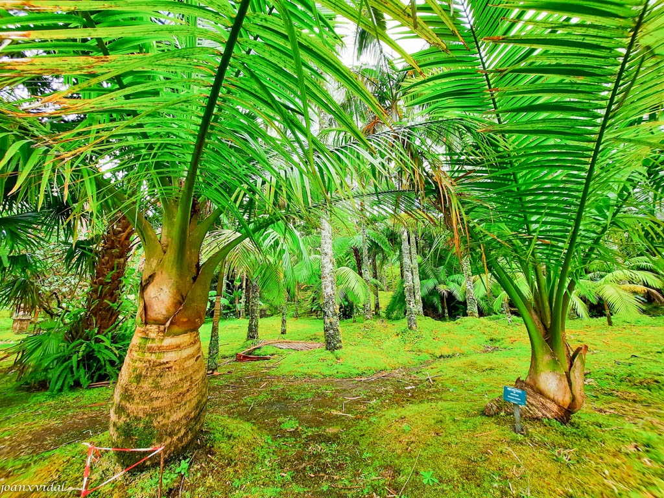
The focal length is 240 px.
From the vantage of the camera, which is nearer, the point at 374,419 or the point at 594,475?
the point at 594,475

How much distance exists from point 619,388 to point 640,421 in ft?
2.28

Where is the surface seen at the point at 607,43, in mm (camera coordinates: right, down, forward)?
(864, -644, 750)

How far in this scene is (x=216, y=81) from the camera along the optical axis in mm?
672

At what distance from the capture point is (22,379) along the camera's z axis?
111 inches

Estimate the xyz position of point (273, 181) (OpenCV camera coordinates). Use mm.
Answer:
(-405, -469, 1668)

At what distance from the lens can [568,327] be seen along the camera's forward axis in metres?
5.59

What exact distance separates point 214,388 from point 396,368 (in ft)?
9.06

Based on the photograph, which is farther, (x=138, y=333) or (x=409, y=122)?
(x=409, y=122)

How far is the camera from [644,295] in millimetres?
7594

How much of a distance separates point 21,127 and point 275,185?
1.30 metres

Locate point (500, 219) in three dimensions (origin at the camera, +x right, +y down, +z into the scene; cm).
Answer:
(117, -21, 166)

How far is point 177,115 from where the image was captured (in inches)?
39.9

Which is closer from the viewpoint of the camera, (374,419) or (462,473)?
(462,473)

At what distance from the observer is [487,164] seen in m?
1.59

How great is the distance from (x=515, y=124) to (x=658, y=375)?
2.82 metres

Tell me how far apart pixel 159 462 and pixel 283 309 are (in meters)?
5.80

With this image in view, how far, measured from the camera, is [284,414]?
7.38 feet

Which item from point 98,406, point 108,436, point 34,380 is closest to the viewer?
point 108,436

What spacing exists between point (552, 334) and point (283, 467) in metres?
1.94

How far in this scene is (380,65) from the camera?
3.44 m

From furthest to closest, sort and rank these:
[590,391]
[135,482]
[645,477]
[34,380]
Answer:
[34,380] > [590,391] > [135,482] > [645,477]

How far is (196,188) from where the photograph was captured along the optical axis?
1426 mm
